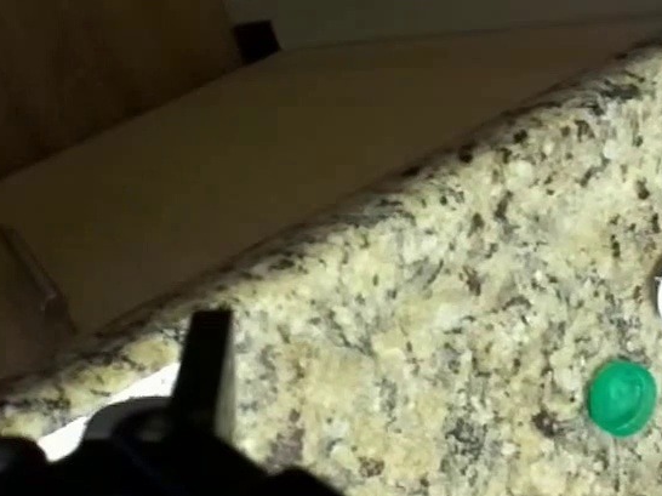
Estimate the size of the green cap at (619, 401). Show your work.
Real size ~ 3.4 cm
Edges: (611, 436), (629, 361)
Size in the image = sqrt((629 - 611)**2 + (436 - 361)**2) = 77 px
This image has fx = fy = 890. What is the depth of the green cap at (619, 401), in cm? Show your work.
Distance = focal length * real size / size in the image = 890 * 3.4 / 77 = 39.3 cm
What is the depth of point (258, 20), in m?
1.132
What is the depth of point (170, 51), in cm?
120.1
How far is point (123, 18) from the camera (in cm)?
117.0
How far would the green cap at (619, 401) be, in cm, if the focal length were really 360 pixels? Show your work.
Distance = focal length * real size / size in the image = 360 * 3.4 / 77 = 15.9 cm
